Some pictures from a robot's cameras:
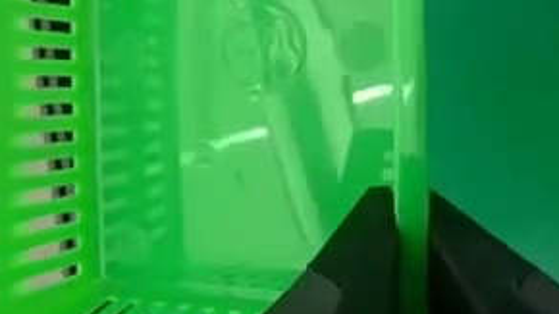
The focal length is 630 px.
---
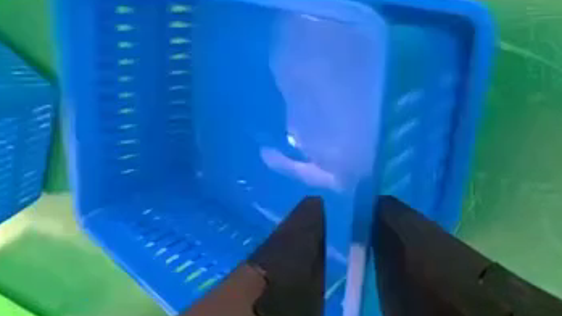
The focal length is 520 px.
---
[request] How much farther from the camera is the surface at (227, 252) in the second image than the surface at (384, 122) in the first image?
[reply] 4.8 centimeters.
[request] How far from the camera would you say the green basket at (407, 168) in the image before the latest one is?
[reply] About 8.6 centimeters.
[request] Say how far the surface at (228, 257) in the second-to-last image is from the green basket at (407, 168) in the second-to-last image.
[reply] About 10.1 centimeters.
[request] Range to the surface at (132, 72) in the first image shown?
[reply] About 18.3 centimeters.
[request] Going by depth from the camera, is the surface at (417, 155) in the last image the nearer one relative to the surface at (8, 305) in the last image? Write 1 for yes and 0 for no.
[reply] 1
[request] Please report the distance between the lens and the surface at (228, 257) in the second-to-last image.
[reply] About 17.8 centimeters.
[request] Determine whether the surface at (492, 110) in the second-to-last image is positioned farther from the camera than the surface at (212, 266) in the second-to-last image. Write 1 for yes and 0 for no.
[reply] 1
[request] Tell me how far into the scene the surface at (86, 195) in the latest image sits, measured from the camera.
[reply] About 21.6 centimeters.
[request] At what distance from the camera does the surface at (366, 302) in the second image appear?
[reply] About 11.8 centimeters.
